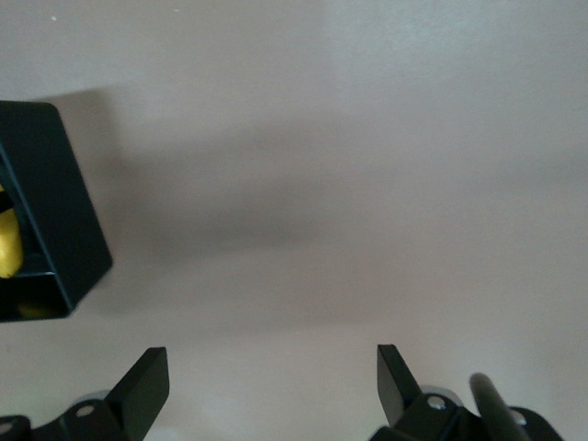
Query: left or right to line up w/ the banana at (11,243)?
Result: left
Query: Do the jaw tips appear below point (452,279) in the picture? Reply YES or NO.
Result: YES
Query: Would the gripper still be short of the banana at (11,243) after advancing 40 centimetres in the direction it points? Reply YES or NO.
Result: NO
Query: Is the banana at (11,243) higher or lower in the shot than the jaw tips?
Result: higher
